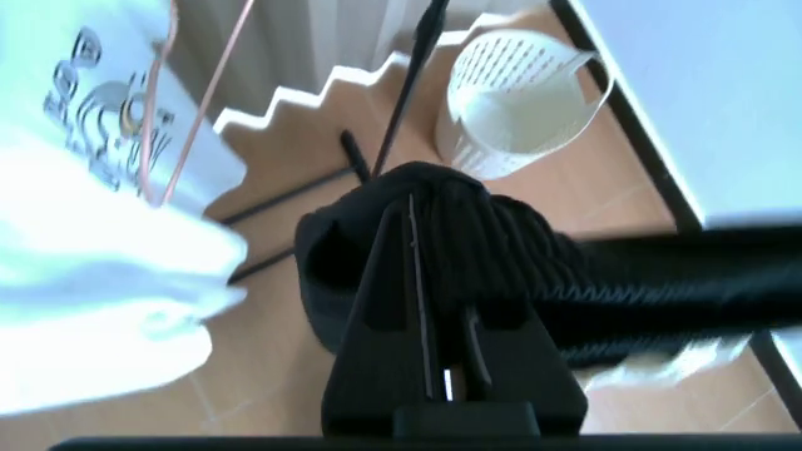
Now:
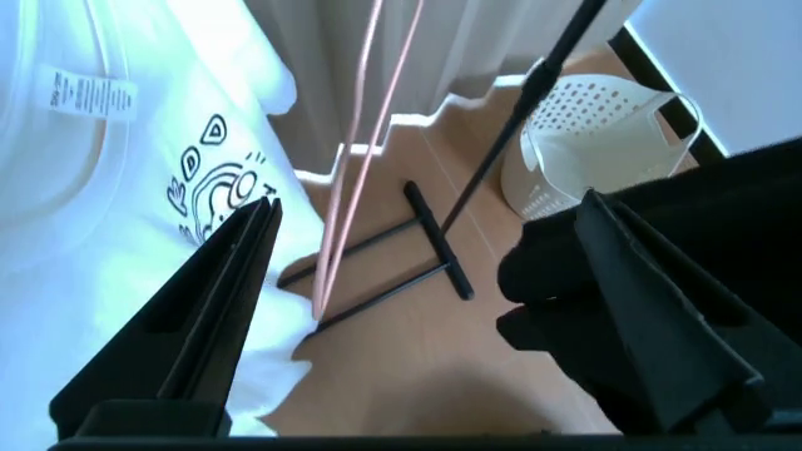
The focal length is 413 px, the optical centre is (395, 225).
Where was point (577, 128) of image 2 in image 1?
[508, 85]
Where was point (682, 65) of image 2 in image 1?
[610, 28]
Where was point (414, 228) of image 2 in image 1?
[348, 176]
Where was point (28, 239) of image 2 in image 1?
out of view
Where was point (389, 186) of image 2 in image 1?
[327, 134]
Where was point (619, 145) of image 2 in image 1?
[545, 103]
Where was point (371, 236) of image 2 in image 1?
[306, 183]
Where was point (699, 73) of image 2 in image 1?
[625, 37]
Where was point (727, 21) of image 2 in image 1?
out of view
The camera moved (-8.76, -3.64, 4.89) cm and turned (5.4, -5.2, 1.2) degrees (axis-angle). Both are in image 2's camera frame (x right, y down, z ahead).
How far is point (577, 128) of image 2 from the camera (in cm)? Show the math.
Match in image 1: (508, 85)
Lens distortion: small
Corrected for the turn = (508, 85) rotated by (-5.4, 5.2, -1.2) degrees = (543, 121)
Disparity in x = 543 - 577 = -34 px
Pixels from centre = 543 - 395 = 148 px
Depth = (focal length · move right - pixels from centre · move ahead) / disparity = (413 · (-8.76) - 148 · 4.89) / (-34) = (-3617.88 - 723.72) / (-34) = -4341.6 / (-34) = 127.7 cm
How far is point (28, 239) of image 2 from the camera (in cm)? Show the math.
Match in image 1: out of view, so can't triangulate
Depth by eye ≈ 22.1 cm
